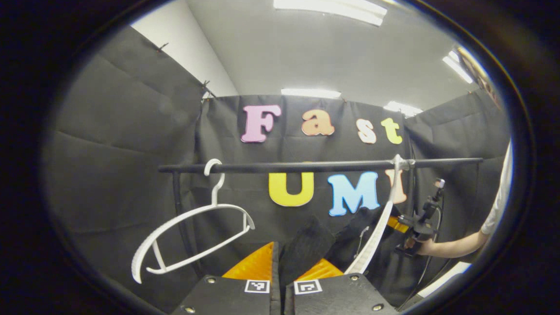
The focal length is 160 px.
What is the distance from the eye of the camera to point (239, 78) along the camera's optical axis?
93.20 inches

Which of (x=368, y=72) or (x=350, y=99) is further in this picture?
(x=350, y=99)

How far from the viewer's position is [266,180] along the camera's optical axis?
0.944 m

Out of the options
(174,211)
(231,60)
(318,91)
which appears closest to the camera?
(174,211)

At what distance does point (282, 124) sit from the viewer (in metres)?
1.086

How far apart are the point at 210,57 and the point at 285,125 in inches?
59.39

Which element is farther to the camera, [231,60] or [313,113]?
[231,60]

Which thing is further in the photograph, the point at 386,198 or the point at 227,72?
the point at 227,72

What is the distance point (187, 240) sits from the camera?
282 millimetres

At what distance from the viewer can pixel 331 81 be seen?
2.376m

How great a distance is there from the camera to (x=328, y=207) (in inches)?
35.50

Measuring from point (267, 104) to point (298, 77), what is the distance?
1.758 meters

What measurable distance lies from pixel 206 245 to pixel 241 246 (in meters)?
0.260

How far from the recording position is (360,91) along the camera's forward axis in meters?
2.497

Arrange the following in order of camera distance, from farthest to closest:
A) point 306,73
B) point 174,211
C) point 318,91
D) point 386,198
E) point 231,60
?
point 318,91, point 306,73, point 231,60, point 386,198, point 174,211

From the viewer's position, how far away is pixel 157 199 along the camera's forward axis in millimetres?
586

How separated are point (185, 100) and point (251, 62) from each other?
5.139 ft

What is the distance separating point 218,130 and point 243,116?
8.77 inches

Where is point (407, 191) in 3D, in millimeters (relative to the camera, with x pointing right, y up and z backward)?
(1046, -307, -919)

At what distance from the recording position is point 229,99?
1127 mm

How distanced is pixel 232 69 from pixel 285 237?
2.625m

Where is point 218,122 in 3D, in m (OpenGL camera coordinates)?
(-0.471, 0.305, -1.086)

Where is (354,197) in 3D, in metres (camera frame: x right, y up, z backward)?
(0.497, -0.298, -0.914)
